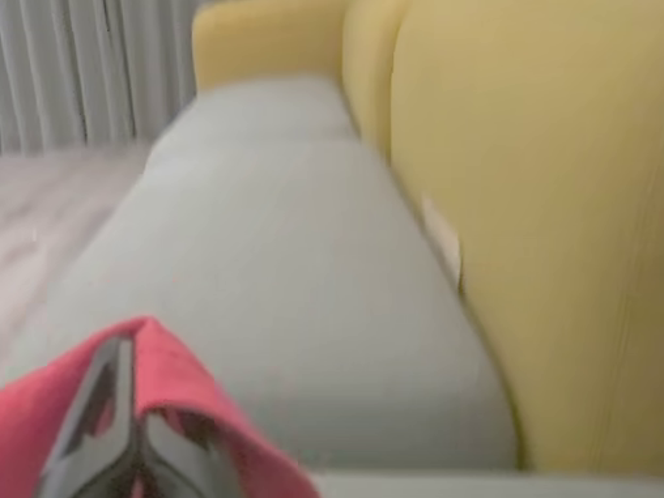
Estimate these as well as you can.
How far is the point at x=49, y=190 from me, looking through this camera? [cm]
278.8 cm

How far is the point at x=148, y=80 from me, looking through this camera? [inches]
144.9 in

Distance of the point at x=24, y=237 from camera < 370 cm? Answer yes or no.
yes

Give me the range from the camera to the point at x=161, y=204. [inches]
45.7 in

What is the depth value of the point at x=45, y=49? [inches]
139.4 in

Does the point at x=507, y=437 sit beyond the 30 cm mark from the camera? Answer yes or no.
yes

